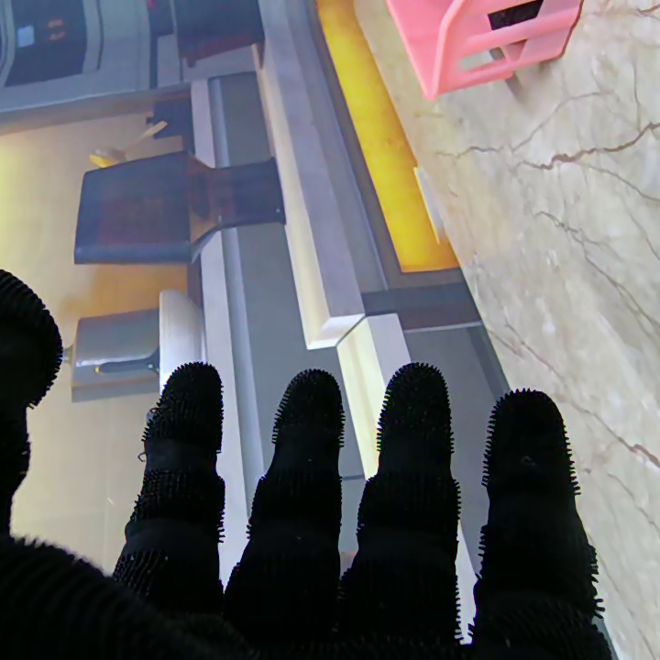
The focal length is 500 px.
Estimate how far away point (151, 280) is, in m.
0.559
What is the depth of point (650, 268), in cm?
25.2
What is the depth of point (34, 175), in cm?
66.8
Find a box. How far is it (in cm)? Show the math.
Pixel: (483, 37)
Opposite edges: (406, 50), (565, 50)
Span in pixels = 565 - 406 = 159 px
Actual span ~ 8.8 cm
Depth = focal length * actual span / span in pixels = 500 * 8.8 / 159 = 27.7 cm
